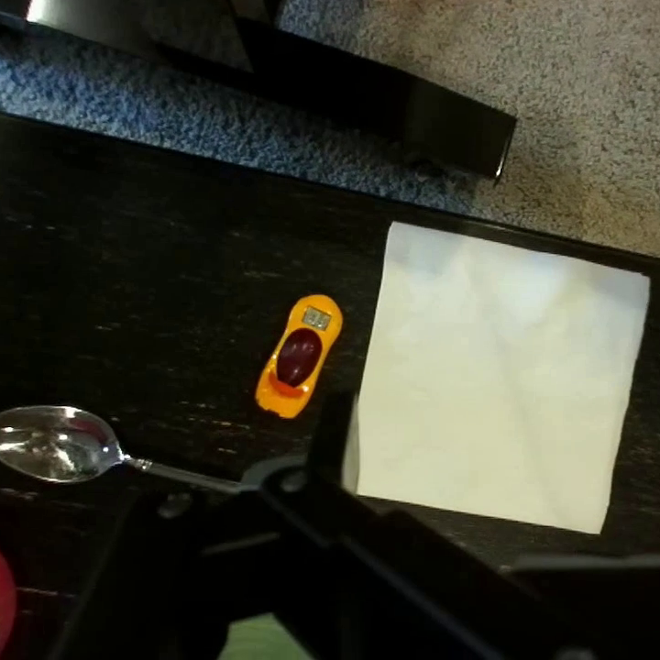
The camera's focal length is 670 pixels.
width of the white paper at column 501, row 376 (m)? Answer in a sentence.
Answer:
In reality, the white paper at column 501, row 376 is 0.165 m wide.
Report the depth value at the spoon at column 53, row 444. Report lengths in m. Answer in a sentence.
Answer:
From the lens, the spoon at column 53, row 444 is about 0.375 m away.
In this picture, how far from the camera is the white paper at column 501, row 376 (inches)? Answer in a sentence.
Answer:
The range from the camera to the white paper at column 501, row 376 is 16.3 in.
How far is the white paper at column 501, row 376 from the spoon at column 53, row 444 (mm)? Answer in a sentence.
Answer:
The distance separating the white paper at column 501, row 376 and the spoon at column 53, row 444 is roughly 260 mm.
